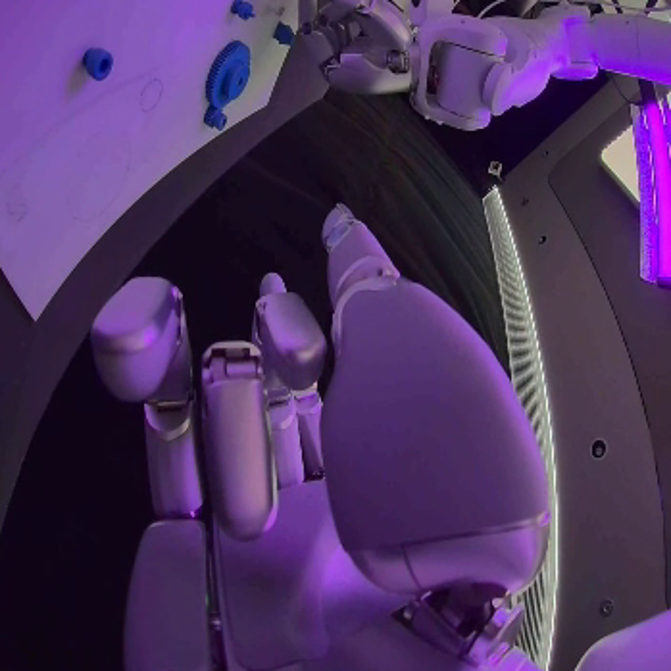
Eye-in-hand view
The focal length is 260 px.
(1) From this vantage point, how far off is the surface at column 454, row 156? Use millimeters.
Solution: ~2626 mm
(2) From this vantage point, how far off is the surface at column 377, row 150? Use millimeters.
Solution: ~1338 mm
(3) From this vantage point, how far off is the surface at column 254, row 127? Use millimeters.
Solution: ~386 mm
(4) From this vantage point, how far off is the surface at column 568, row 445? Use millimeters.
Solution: ~988 mm
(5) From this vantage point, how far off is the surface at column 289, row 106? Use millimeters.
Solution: ~468 mm
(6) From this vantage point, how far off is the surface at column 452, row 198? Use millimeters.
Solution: ~1913 mm
